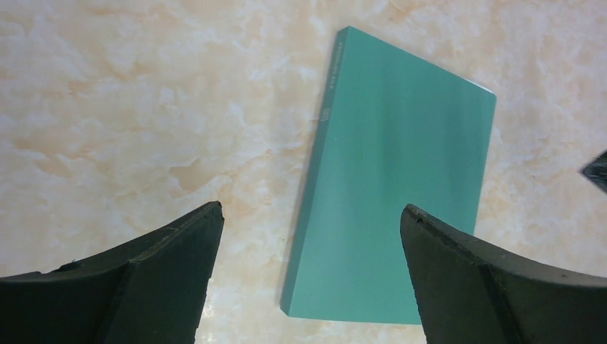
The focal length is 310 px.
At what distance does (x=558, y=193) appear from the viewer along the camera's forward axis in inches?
18.01

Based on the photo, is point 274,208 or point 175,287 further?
point 274,208

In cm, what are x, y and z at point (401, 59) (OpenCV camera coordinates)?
(10.9, -13.2, 36.1)

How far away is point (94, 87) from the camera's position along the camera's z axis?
0.905 feet

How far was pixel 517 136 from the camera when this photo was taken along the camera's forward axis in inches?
17.10

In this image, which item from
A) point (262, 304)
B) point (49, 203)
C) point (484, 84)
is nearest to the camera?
point (49, 203)

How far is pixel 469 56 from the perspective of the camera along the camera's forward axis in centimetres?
41.2

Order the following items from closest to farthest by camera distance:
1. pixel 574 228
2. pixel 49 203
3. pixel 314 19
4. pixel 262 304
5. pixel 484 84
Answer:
pixel 49 203 → pixel 262 304 → pixel 314 19 → pixel 484 84 → pixel 574 228

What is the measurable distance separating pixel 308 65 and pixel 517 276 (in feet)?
1.02

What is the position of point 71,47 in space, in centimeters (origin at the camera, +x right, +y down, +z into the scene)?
(-21.0, -11.0, 27.1)

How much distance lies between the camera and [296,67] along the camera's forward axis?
335 millimetres

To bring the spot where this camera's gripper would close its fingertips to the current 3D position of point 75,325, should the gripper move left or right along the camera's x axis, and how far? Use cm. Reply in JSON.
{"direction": "left", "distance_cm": 4.5}

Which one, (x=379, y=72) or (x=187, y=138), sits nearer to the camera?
(x=187, y=138)

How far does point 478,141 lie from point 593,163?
0.20 metres

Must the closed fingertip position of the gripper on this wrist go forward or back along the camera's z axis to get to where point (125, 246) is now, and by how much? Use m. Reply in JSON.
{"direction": "back", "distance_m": 0.057}

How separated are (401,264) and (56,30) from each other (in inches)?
16.37

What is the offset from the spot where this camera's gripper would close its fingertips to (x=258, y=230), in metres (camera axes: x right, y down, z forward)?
(-0.051, 0.041, 0.168)

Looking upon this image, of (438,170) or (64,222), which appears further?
(438,170)

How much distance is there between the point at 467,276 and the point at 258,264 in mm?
259

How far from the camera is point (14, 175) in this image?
0.840ft

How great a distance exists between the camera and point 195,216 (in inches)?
4.79

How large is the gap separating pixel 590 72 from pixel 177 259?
65.3cm

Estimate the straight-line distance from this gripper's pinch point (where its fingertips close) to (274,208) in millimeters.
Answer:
179

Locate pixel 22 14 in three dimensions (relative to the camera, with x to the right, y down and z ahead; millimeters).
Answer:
(-244, -134, 262)

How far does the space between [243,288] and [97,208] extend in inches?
6.07

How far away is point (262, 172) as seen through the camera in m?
0.32

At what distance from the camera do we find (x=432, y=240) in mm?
109
